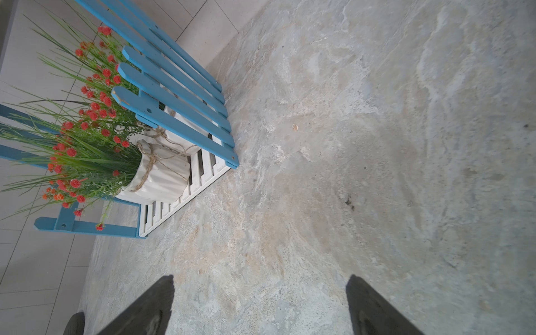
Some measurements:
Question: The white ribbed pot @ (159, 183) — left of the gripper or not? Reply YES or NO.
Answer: YES

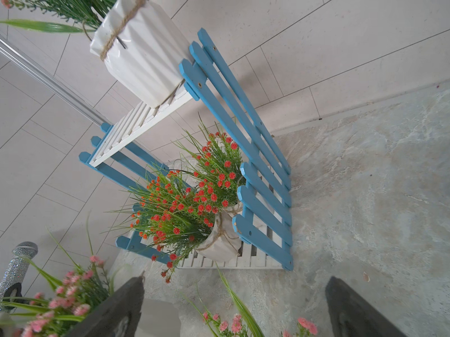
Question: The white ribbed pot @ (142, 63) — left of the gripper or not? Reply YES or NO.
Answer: YES

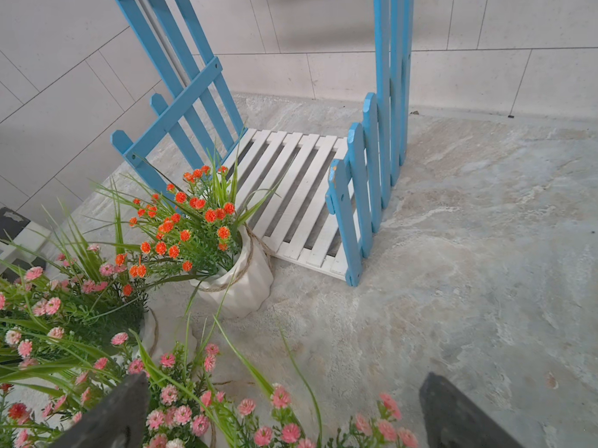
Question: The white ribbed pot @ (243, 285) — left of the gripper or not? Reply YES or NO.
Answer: YES

